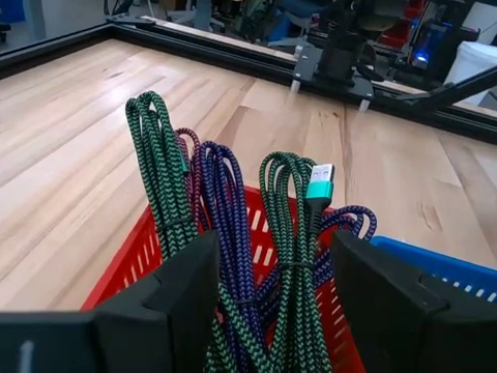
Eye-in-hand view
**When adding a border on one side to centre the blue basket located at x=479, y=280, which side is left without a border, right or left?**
Left

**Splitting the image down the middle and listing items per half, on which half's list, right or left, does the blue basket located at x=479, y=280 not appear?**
Left

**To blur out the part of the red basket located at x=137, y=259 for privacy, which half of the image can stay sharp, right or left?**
Right

